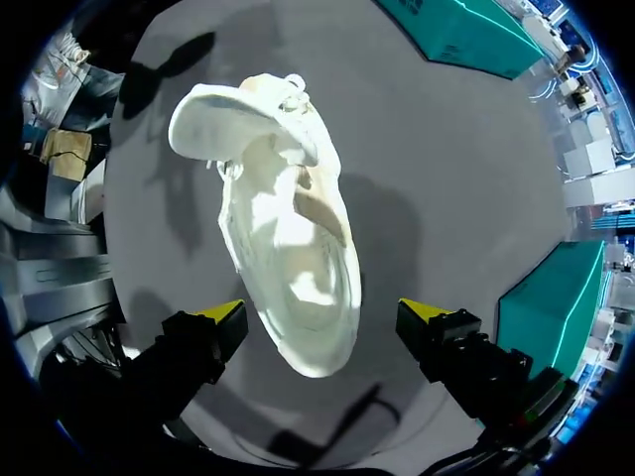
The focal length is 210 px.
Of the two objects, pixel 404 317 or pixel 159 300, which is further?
pixel 159 300

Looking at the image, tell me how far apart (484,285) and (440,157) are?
0.637 feet

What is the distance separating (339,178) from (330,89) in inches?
5.02

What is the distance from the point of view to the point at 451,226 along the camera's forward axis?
232 millimetres

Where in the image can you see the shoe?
(283,208)

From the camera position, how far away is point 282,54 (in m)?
0.23

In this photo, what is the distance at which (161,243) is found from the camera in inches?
8.77

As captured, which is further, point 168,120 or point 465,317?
point 168,120

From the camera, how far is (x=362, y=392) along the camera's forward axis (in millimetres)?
224

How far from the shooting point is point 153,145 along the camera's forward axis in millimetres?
225

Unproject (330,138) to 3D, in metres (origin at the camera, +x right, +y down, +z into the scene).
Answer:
(0.010, -0.106, 0.231)

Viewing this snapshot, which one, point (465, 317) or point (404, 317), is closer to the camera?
point (465, 317)

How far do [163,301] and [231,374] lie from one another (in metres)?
0.14

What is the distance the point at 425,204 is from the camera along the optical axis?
232mm

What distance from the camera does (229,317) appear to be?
86 mm

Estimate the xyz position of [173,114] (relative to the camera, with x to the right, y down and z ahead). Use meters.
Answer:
(-0.228, -0.175, 0.227)

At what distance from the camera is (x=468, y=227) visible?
0.762ft

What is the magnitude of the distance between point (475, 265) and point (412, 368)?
16.8 cm
